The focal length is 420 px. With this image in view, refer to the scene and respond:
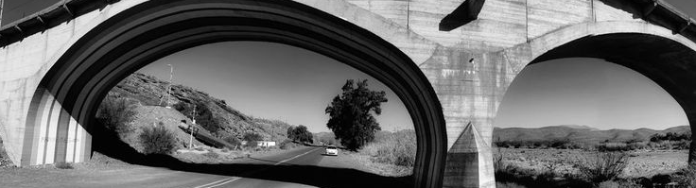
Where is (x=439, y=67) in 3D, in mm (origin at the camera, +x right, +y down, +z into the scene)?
(2642, -756, 11856)

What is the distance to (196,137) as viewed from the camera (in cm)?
5406

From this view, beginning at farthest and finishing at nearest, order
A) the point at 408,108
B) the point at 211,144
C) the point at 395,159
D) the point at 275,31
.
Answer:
the point at 211,144, the point at 395,159, the point at 408,108, the point at 275,31

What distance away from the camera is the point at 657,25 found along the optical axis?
15.5 meters

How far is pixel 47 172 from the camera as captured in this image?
18.3 meters

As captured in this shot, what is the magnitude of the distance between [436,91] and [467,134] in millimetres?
1483

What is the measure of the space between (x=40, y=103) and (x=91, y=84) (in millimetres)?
2283

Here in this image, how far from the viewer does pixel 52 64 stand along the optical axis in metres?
18.5

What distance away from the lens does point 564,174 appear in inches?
878

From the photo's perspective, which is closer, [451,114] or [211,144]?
[451,114]

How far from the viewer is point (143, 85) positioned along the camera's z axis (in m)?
84.4

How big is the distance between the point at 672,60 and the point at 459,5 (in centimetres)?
1289

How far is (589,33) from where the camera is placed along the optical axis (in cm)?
1357

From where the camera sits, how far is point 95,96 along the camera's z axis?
22.4 metres

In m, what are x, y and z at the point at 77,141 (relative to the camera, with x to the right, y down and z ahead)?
(-12.79, 2.26, 21.80)

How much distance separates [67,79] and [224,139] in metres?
46.7

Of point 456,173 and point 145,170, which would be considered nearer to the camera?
point 456,173

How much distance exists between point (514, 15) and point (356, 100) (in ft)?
143

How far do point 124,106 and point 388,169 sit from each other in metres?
17.9

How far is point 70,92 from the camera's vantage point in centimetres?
2054

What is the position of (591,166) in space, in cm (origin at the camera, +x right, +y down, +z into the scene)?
(1205, 360, 1970)

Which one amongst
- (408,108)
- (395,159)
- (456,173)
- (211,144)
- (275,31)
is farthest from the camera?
(211,144)

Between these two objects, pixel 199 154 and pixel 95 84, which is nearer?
pixel 95 84
